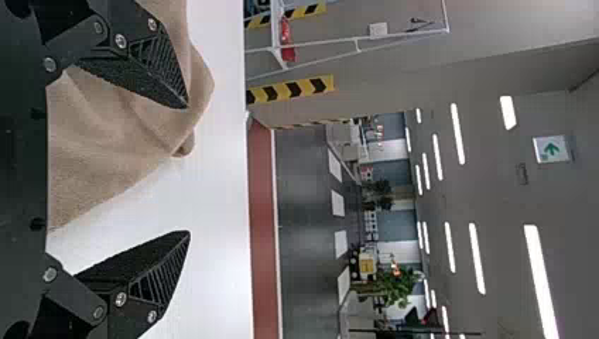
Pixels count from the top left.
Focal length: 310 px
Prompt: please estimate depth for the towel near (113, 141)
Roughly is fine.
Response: The towel near (113, 141) has a depth from the camera of 12 in.

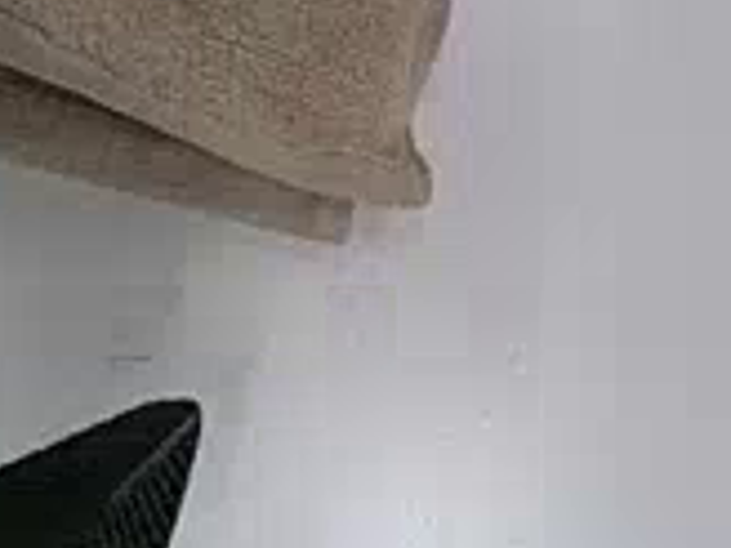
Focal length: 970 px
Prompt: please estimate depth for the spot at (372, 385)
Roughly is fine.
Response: The spot at (372, 385) has a depth from the camera of 11 in.

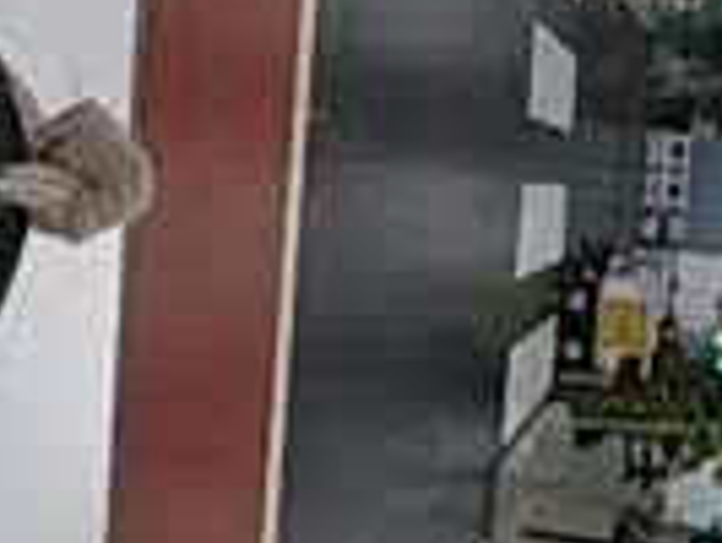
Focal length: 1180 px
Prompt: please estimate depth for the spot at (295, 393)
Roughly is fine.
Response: The spot at (295, 393) has a depth from the camera of 133 in.

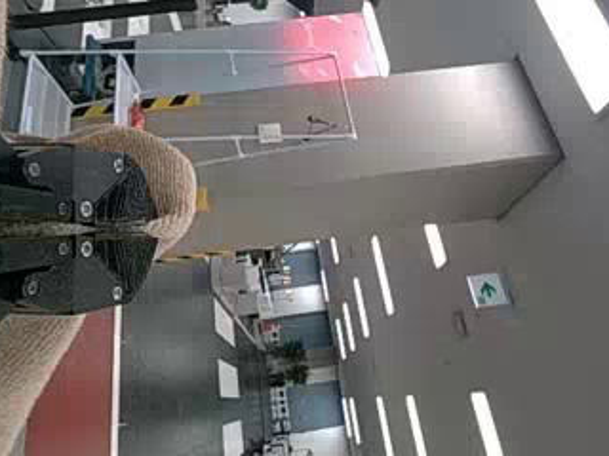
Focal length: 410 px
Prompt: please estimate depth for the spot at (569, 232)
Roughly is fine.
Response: The spot at (569, 232) has a depth from the camera of 88 in.

